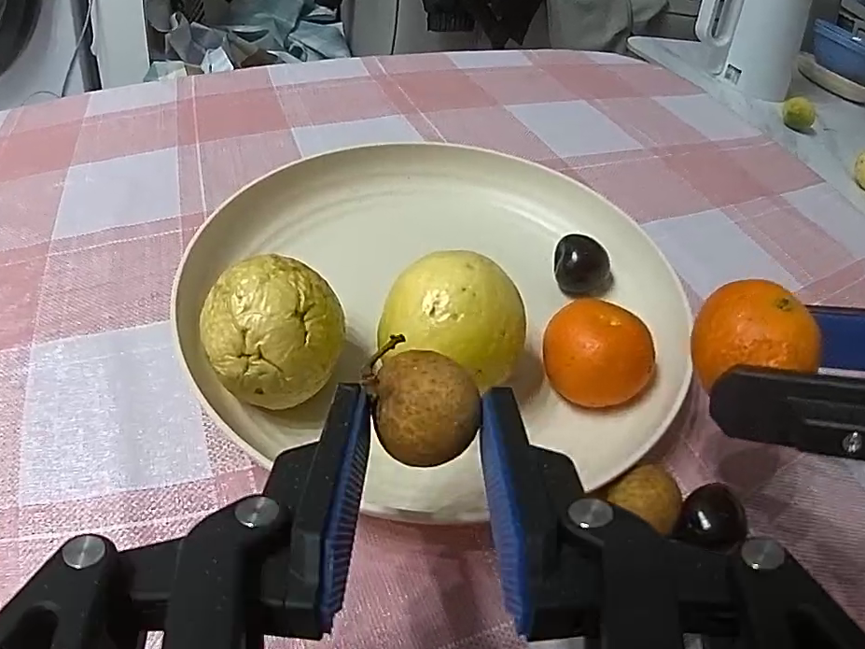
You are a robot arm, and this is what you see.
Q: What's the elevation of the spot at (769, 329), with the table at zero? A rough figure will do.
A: The spot at (769, 329) is 8 cm above the table.
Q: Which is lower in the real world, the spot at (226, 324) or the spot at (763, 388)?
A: Of the spot at (226, 324) and the spot at (763, 388), the spot at (226, 324) is lower.
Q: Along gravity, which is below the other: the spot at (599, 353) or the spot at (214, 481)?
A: The one that's lower is the spot at (214, 481).
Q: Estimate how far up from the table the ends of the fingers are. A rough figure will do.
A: The tool tip's height over the table is 6 cm.
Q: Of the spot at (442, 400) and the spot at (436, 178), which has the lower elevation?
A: Of the spot at (442, 400) and the spot at (436, 178), the spot at (436, 178) is lower.
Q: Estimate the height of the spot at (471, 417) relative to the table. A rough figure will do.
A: The spot at (471, 417) is 7 cm above the table.
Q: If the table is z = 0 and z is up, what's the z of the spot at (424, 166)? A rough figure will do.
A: The spot at (424, 166) is 2 cm above the table.
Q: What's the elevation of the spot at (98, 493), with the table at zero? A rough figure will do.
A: Relative to the table, the height of the spot at (98, 493) is 0 cm.
